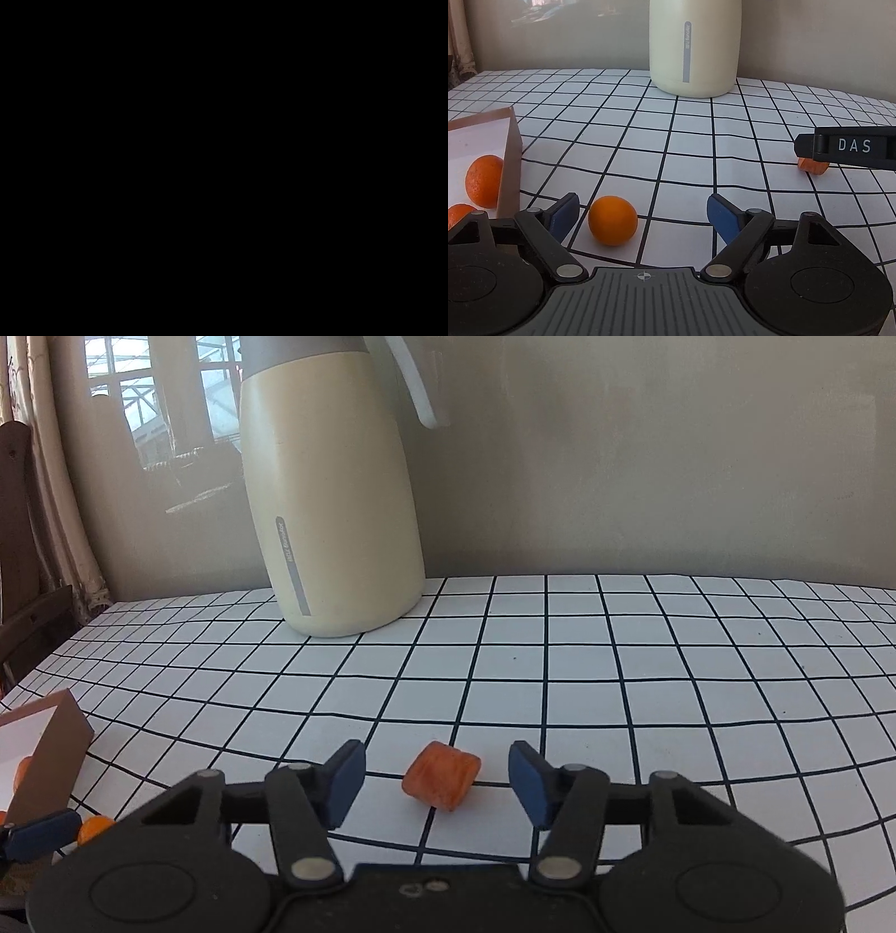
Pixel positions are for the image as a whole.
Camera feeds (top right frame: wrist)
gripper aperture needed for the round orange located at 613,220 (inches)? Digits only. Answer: 1.2
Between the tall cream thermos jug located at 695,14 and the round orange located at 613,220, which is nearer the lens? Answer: round orange
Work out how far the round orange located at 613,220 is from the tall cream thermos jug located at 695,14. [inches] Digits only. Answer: 9.9
